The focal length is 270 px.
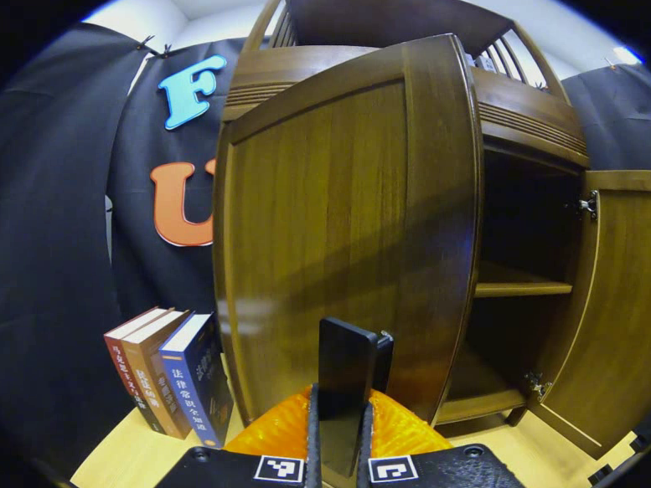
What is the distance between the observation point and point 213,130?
681mm

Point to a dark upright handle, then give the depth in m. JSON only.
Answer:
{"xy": [349, 359], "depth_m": 0.107}

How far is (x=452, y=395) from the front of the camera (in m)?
0.42

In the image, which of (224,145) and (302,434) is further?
(224,145)

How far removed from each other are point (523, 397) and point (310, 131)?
0.63 metres

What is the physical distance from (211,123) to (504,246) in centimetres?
86.2

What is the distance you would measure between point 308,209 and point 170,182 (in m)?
0.69

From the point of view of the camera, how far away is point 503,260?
50.3 cm

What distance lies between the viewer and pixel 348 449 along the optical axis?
0.10m

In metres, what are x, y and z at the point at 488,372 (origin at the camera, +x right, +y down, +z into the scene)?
(0.388, 0.337, 0.481)

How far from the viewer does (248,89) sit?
0.26 m

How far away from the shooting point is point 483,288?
0.31m

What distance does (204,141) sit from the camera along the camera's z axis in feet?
2.24

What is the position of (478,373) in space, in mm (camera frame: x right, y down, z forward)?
(360, 340, 485)

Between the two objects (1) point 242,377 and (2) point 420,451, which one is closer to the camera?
(2) point 420,451

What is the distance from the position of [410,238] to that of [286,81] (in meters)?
0.27

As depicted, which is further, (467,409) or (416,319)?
(467,409)

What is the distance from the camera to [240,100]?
0.869 ft
